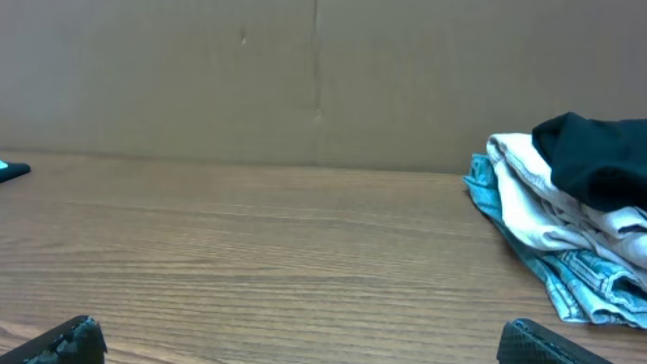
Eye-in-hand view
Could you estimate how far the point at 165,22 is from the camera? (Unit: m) The point at 165,22 sits about 0.584 m away.
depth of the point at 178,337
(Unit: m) Close to 0.338 m.
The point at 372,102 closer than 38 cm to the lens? no
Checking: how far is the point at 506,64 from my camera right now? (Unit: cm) Somewhere near 54.4 cm.
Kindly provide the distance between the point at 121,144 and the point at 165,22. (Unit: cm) I get 23.0 cm.
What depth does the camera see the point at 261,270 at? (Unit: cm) About 42.0 cm.
